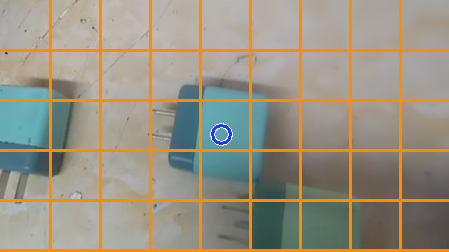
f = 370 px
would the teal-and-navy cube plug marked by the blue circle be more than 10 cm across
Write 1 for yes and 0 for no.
0
